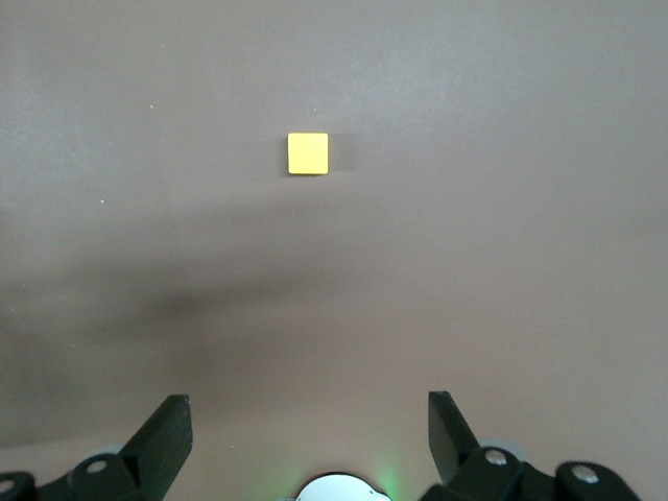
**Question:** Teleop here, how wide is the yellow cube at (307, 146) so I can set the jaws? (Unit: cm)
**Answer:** I'd put it at 5.0 centimetres.

